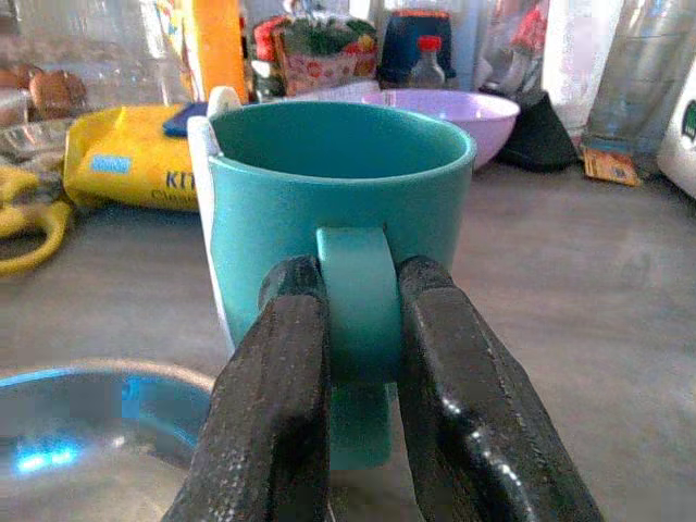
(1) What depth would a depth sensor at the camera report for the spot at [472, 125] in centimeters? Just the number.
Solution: 34.8
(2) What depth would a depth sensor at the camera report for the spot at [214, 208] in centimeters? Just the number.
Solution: 11.8
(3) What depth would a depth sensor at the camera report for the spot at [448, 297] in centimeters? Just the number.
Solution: 7.6
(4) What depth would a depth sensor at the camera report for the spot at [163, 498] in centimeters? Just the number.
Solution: 13.3
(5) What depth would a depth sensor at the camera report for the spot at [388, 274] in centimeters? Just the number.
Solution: 8.8
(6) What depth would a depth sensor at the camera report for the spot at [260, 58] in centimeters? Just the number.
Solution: 45.4
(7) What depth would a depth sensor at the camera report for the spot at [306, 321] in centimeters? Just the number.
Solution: 7.0
